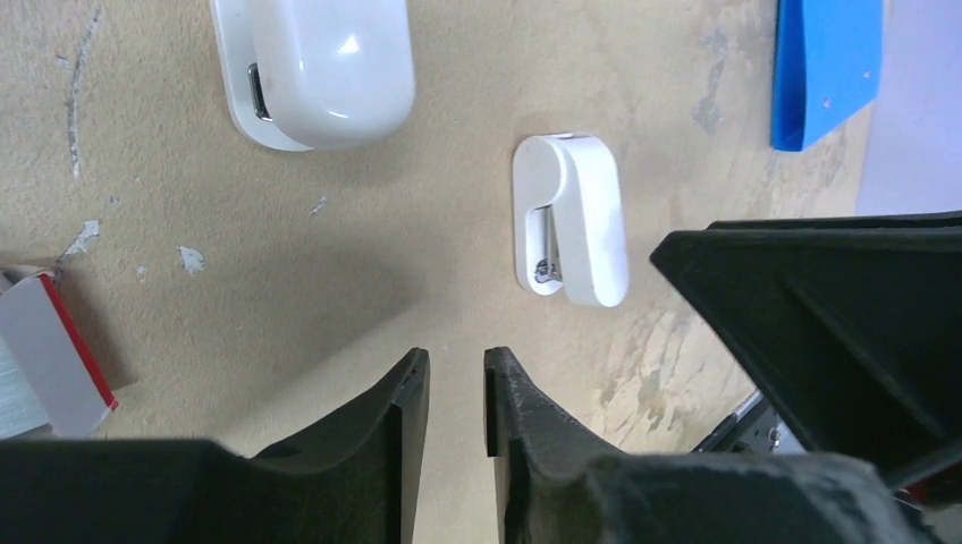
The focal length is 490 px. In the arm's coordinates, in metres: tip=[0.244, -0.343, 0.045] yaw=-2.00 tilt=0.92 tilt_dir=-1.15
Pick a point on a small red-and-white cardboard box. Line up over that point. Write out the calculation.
Small red-and-white cardboard box: pixel (55, 362)
Spot straight below the gripper: (404, 332)
Offset right in the picture ~ -0.092 m
Offset up in the picture ~ 0.016 m, after correcting for the viewing angle (in raw pixels, the point is below the landing spot)
Picture right, in the arm's axes = (cos(yaw), sin(yaw)) = (cos(-2.00), sin(-2.00)) = (-0.416, -0.909)
Picture up, in the arm's axes = (-sin(yaw), cos(yaw)) = (0.909, -0.416)
Move = offset right * picture right + offset up * picture up = -0.092 * (-0.416, -0.909) + 0.016 * (0.909, -0.416) = (0.053, 0.077) m
Target = tip + move = (0.244, -0.343) + (0.053, 0.077) = (0.297, -0.266) m
Distance to move = sqrt(0.053**2 + 0.077**2) = 0.093 m
Lined up before moving (within 0.02 m)? 0.093 >= 0.02, so no
